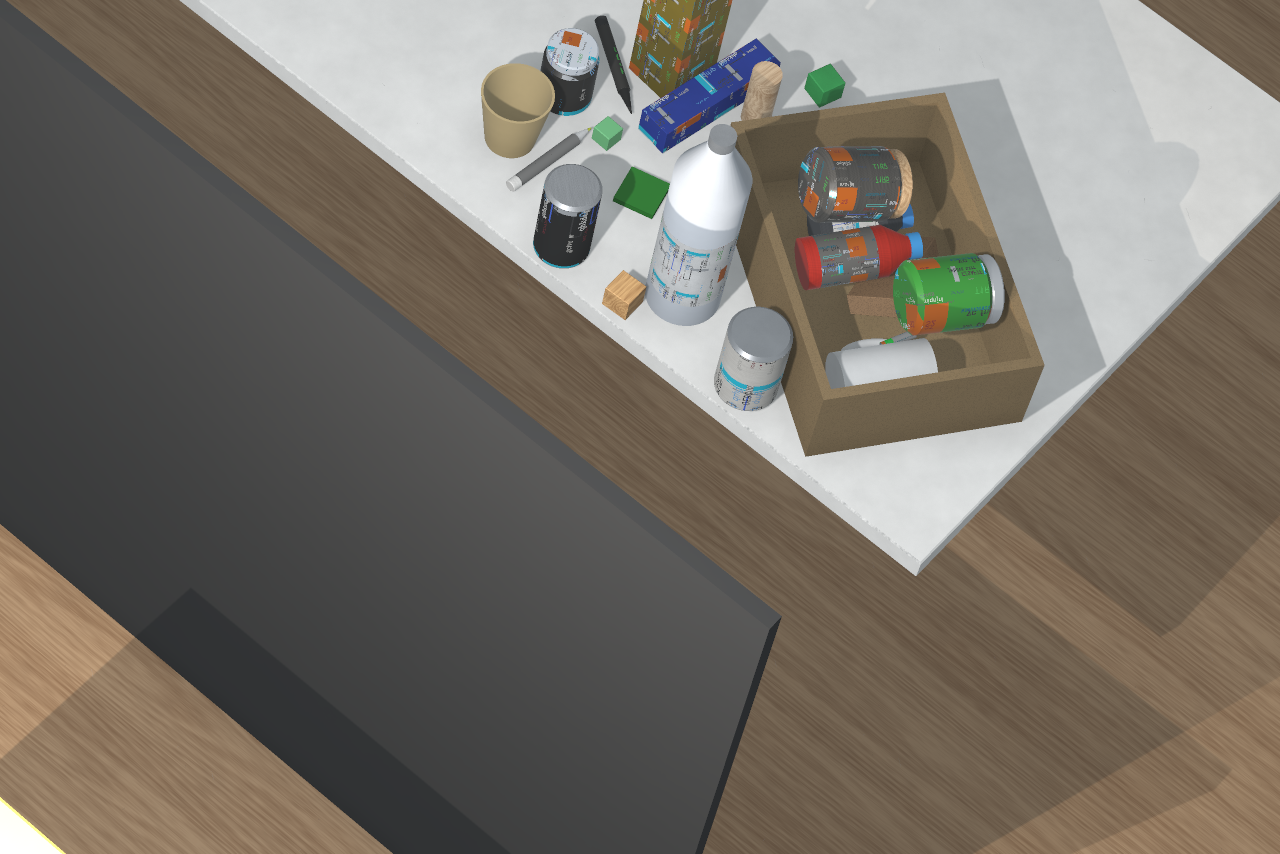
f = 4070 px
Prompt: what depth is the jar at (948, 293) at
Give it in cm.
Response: Roughly 453 centimetres.

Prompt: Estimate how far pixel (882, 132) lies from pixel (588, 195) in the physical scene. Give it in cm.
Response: roughly 38 centimetres

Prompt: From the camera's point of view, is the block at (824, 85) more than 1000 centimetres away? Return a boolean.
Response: false

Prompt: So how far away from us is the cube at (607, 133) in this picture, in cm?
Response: Looks like 474 centimetres.

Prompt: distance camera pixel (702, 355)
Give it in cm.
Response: Estimated at 462 centimetres.

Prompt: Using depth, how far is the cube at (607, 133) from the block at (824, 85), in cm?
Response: I get 27 centimetres.

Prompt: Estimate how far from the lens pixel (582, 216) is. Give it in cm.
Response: That's 457 centimetres.

